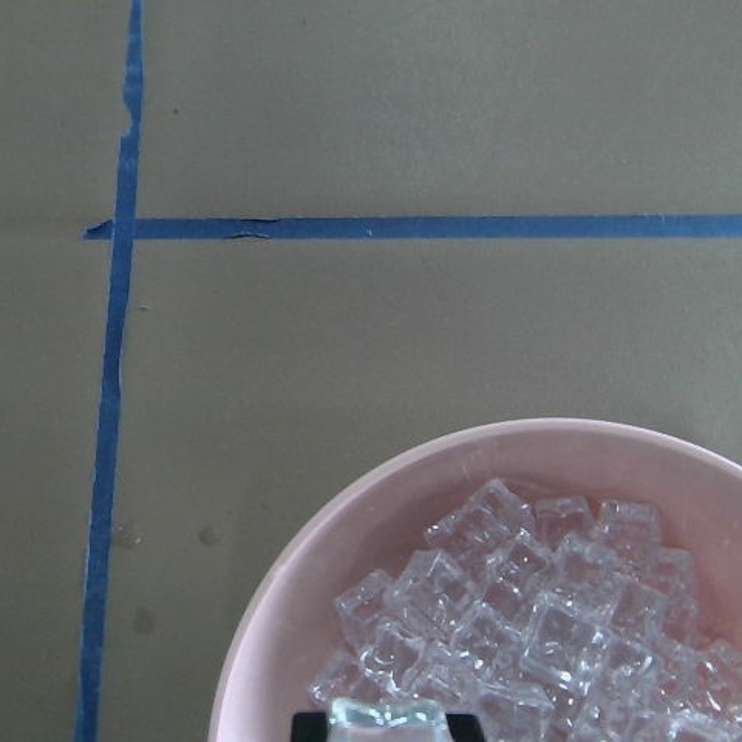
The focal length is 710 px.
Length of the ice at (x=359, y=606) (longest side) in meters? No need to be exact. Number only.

0.03

